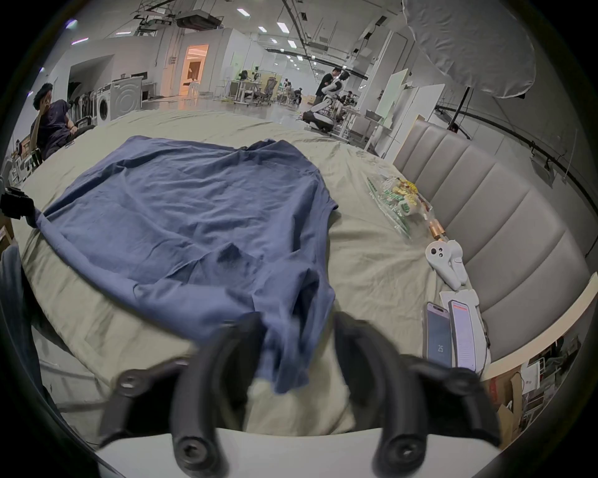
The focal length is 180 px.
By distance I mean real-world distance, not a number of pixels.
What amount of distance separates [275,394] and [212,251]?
0.570 ft

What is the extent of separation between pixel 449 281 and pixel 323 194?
0.363m

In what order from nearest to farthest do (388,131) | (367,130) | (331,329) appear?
(331,329) < (388,131) < (367,130)

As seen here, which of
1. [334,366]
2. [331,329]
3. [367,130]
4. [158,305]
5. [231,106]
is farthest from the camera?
[367,130]

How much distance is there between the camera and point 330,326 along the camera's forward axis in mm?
194

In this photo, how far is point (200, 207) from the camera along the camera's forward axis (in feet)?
0.849

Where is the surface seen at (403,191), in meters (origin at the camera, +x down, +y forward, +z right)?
(-0.142, 0.453, 0.308)

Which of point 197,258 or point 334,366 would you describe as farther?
point 197,258

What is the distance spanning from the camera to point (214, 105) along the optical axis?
3461mm

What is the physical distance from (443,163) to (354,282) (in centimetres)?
69.7

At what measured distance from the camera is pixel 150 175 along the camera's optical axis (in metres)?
0.271

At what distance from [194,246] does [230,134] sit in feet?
1.655

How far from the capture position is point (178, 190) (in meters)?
0.269

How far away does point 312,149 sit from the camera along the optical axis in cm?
61.7

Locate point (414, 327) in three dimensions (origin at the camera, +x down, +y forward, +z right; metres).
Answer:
(0.142, 0.222, 0.184)

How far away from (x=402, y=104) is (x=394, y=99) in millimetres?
192

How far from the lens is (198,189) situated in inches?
11.28

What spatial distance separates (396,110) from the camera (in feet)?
8.910

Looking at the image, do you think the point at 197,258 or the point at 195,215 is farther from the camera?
the point at 195,215

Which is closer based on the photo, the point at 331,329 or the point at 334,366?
the point at 334,366

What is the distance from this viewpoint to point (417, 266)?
1.064 ft

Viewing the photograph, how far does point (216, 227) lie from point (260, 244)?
72mm

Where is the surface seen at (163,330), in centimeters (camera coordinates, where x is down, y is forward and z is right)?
(9.8, 13.6, -14.6)
